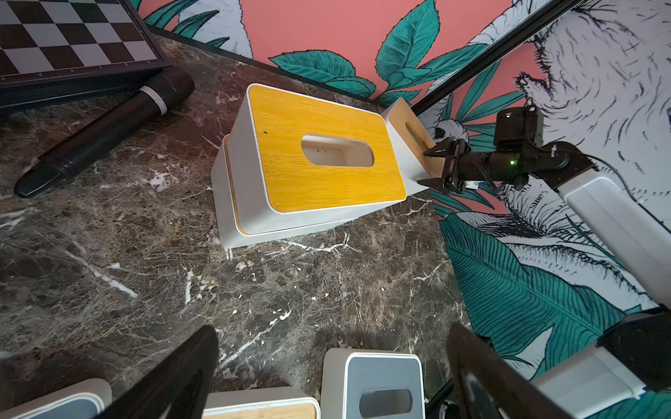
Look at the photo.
- How deep is the chessboard case located at (78, 48) relative to the fingertips, in the gripper's pointing direction in cm?
- 27.4 centimetres
- how do i move the hand so it points straight at the chessboard case located at (78, 48), left/right and up/down
Answer in cm.
- 30.8 centimetres left, 11.7 centimetres up
